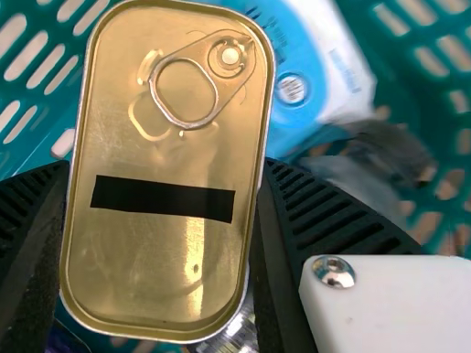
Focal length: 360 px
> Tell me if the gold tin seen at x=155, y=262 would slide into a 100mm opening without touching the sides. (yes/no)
Yes
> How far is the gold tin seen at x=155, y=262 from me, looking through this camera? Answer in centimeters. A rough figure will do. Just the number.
11
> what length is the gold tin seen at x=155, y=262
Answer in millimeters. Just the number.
107
